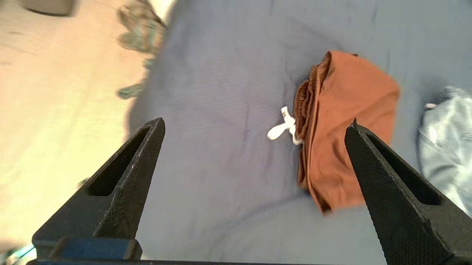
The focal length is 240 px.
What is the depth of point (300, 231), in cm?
44.6
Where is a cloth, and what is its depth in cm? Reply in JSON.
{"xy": [444, 139], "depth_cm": 54.0}
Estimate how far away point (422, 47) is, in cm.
61.8
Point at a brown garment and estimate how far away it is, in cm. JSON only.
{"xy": [348, 91], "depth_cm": 43.5}
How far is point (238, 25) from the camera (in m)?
0.46
